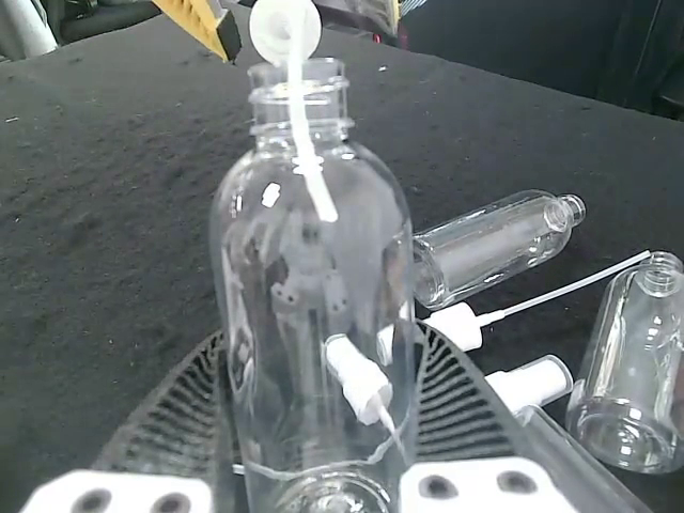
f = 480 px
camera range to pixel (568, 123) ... 38.6 cm.
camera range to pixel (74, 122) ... 43.7 cm.
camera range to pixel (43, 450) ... 21.8 cm.
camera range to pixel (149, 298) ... 27.8 cm.
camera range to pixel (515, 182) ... 33.3 cm.
